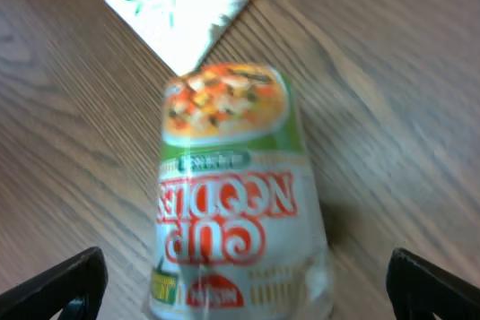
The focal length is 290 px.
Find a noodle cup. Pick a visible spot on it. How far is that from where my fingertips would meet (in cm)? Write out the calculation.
Where the fingertips would meet: at (244, 264), depth ≈ 9.5 cm
Noodle cup: at (230, 185), depth ≈ 11.2 cm
Ahead = object depth − fingertip depth = 11.2 − 9.5 = 1.7 cm
Right of the fingertips ≈ -0.6 cm
Down from the fingertips ≈ -2.4 cm
Total distance = √(ahead² + right² + down²) = √(1.7² + (-0.6)² + (-2.4)²) = 3.0 cm
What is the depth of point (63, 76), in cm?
22.5
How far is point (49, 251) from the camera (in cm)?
23.1
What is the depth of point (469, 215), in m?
0.165
